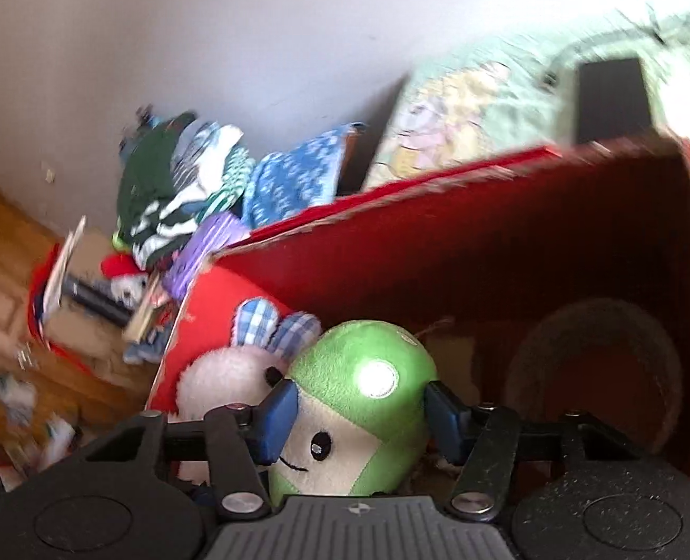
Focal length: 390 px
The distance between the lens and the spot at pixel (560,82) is 308 millimeters.
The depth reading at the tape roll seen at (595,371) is 179 millimeters.
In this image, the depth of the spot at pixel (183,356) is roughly 250 millimeters.
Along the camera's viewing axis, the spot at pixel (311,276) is 251 millimeters out.
